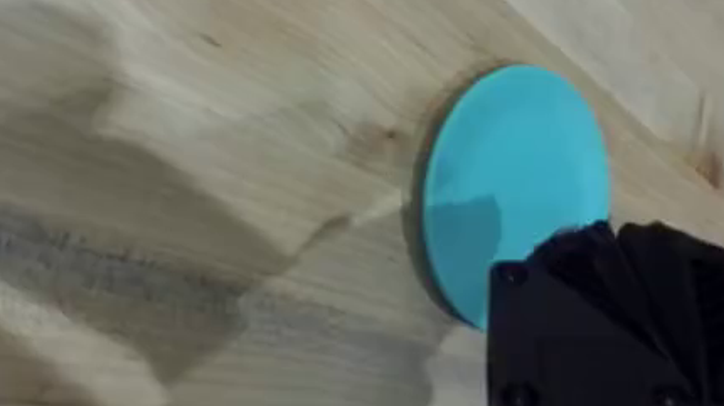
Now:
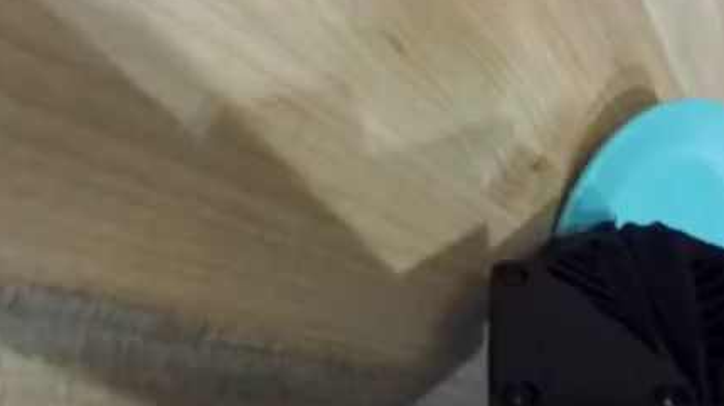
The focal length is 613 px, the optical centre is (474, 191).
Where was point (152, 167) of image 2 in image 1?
[10, 124]
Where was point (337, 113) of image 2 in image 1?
[163, 90]
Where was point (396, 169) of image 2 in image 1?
[229, 132]
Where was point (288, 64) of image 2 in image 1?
[113, 58]
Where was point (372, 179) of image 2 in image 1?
[206, 139]
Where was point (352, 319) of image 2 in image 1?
[205, 244]
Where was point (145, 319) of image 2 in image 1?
[18, 224]
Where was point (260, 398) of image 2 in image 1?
[124, 294]
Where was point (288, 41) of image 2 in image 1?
[110, 42]
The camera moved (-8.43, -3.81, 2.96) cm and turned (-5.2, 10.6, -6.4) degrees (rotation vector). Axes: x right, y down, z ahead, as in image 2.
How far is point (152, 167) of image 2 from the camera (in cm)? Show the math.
In image 1: (10, 124)
Lens distortion: small
Corrected for the turn = (10, 124) rotated by (5.2, -10.6, 6.4) degrees = (-196, -21)
Shift in x = -196 − 152 = -348 px
Pixels from centre = -196 − 474 = -670 px
Depth = (focal length × move right − pixels from centre × move ahead) ÷ shift = (613 × (-8.43) − (-670) × 2.96) ÷ (-348) = (-5167.59 − (-1983.2)) ÷ (-348) = -3184.39 ÷ (-348) = 9.2 cm
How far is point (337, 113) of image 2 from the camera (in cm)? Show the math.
In image 1: (163, 90)
Lens distortion: small
Corrected for the turn = (163, 90) rotated by (5.2, -10.6, 6.4) degrees = (13, -31)
Shift in x = 13 − 337 = -324 px
Pixels from centre = 13 − 474 = -461 px
Depth = (focal length × move right − pixels from centre × move ahead) ÷ shift = (613 × (-8.43) − (-461) × 2.96) ÷ (-324) = (-5167.59 − (-1364.56)) ÷ (-324) = -3803.03 ÷ (-324) = 11.7 cm
